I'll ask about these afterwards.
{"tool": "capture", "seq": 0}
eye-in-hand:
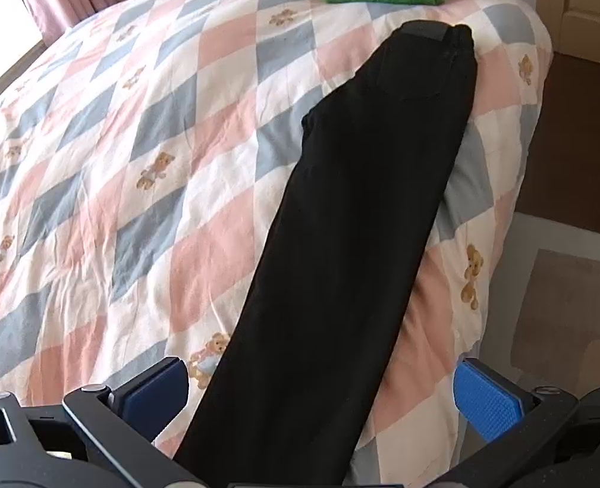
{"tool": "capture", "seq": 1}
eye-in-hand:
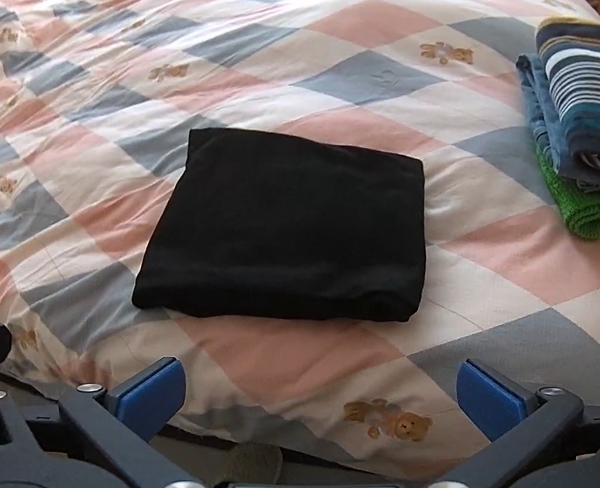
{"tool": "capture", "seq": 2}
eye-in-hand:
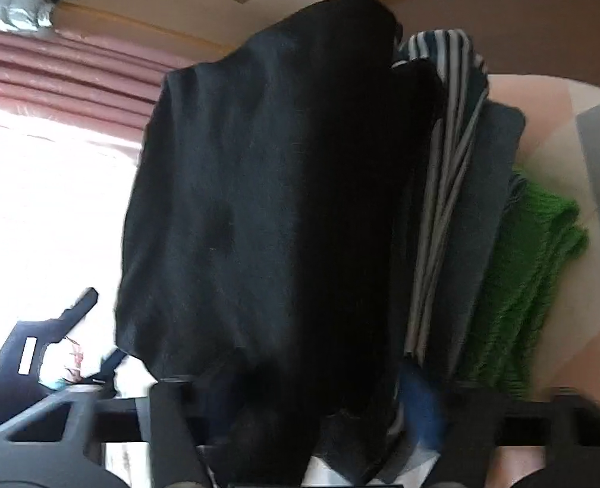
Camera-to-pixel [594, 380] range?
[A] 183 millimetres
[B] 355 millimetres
A
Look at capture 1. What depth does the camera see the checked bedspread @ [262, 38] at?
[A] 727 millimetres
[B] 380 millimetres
A
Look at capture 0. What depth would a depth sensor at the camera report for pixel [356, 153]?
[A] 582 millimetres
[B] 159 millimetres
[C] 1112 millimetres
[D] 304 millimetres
A
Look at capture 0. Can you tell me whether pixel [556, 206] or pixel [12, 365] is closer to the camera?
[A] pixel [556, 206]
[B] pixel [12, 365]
B
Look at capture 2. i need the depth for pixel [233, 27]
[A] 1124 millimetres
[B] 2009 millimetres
B
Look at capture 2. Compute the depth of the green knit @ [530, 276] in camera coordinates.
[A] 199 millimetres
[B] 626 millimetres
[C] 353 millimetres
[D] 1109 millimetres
A
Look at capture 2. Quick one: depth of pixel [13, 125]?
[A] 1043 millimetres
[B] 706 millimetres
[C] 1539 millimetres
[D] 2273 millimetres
C
